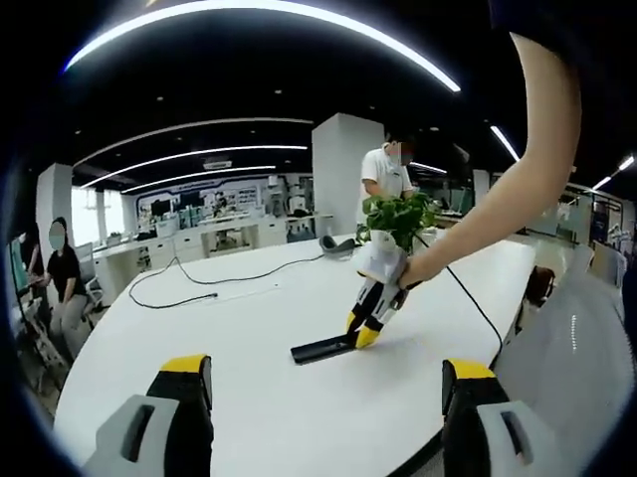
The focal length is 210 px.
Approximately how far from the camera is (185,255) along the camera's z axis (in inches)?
85.18

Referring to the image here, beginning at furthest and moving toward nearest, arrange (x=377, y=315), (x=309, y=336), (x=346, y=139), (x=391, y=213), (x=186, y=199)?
(x=186, y=199) > (x=346, y=139) > (x=391, y=213) > (x=309, y=336) > (x=377, y=315)

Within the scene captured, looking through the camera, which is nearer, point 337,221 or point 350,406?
point 350,406

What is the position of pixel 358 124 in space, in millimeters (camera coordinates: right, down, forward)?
(488, -2185, 2984)

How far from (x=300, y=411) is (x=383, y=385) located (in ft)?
0.429

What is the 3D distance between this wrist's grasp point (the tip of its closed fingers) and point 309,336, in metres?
0.307

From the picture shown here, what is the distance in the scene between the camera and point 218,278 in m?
0.732

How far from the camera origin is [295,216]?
3106mm

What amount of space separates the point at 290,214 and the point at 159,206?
3382mm

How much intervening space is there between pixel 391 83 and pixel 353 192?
1802 millimetres

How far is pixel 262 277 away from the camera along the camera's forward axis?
0.732 metres

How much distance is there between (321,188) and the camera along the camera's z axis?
364.6cm

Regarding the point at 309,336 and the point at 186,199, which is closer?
the point at 309,336

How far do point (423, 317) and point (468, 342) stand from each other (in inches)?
5.08

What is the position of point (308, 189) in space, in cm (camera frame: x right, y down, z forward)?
(-51.1, -159.2, 483.1)

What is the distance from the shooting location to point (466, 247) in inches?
9.81

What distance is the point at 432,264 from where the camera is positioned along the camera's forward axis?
0.941 ft

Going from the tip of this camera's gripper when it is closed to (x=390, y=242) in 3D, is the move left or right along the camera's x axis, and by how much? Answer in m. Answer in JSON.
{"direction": "right", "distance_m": 0.091}

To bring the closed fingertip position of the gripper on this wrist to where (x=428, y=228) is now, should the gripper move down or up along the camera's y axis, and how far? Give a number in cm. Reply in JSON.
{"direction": "up", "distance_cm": 16.4}

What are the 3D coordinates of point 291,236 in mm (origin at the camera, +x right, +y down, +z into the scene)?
(-579, -302, 3138)

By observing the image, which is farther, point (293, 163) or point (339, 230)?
point (293, 163)

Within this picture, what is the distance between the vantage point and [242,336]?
15.73 inches

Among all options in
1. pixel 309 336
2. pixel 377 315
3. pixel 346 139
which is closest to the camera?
pixel 377 315

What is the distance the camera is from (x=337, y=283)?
0.657 meters

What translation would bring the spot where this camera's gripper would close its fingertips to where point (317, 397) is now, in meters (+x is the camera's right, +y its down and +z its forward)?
(-0.016, 0.155, 0.132)

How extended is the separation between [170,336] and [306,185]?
4.797 m

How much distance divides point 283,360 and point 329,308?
201mm
